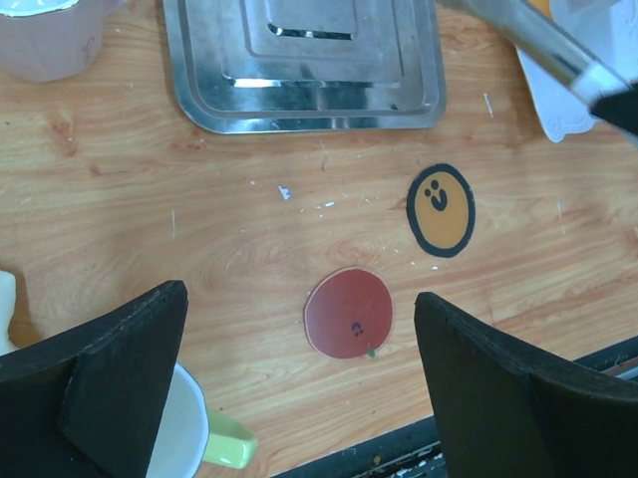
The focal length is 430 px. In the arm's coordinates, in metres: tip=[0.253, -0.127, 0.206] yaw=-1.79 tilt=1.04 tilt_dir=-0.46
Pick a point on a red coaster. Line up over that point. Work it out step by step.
Red coaster: at (348, 316)
Where the gripper would land: (205, 292)
Error right in the picture: about 0.126 m
Error up in the picture: about -0.018 m
Picture right, in the arm's axes = (cos(yaw), sin(yaw)) = (cos(-1.79), sin(-1.79)) = (-0.217, -0.976)
Picture up, in the arm's axes = (-sin(yaw), cos(yaw)) = (0.976, -0.217)
Move = error right * picture right + error up * picture up = 0.126 * (-0.217, -0.976) + (-0.018) * (0.976, -0.217) = (-0.045, -0.119) m
New position = tip + move = (0.253, -0.127) + (-0.045, -0.119) = (0.208, -0.246) m
Length of the move = sqrt((-0.045)^2 + (-0.119)^2) = 0.127 m
Already lined up (within 0.02 m)? 0.127 >= 0.02, so no
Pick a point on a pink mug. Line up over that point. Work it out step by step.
Pink mug: at (37, 37)
Where the gripper would land: (205, 292)
Error right in the picture: about -0.107 m
Error up in the picture: about 0.126 m
Picture right, in the arm's axes = (cos(yaw), sin(yaw)) = (cos(-1.79), sin(-1.79)) = (-0.217, -0.976)
Picture up, in the arm's axes = (-sin(yaw), cos(yaw)) = (0.976, -0.217)
Move = error right * picture right + error up * picture up = -0.107 * (-0.217, -0.976) + 0.126 * (0.976, -0.217) = (0.146, 0.077) m
New position = tip + move = (0.253, -0.127) + (0.146, 0.077) = (0.399, -0.050) m
Length of the move = sqrt(0.146^2 + 0.077^2) = 0.165 m
Already lined up (within 0.02 m)? 0.165 >= 0.02, so no
